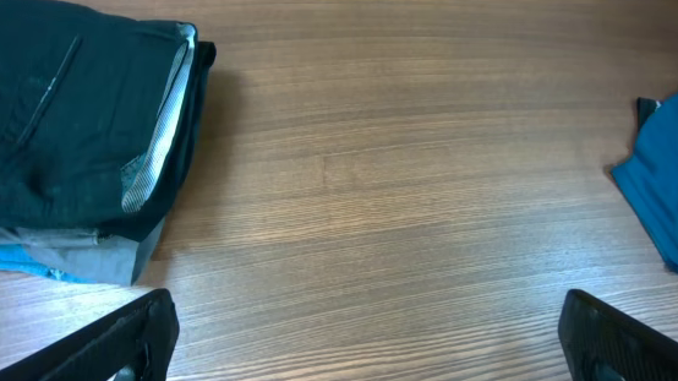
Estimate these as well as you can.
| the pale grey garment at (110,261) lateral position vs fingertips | Left: 23.9 centimetres |
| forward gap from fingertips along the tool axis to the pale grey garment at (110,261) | 21.5 centimetres |
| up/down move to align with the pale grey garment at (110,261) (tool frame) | Down: 16.3 centimetres |
